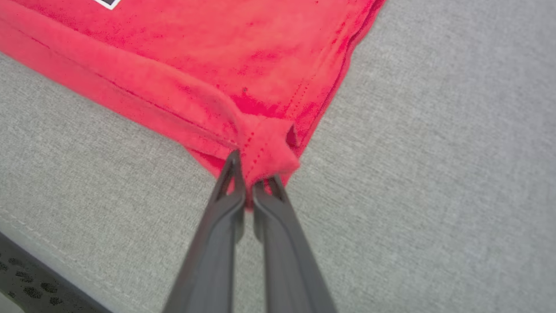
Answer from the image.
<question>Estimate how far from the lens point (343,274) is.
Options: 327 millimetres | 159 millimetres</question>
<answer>159 millimetres</answer>
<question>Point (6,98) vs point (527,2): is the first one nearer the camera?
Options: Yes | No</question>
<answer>Yes</answer>
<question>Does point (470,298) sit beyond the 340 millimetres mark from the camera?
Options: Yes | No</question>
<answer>No</answer>
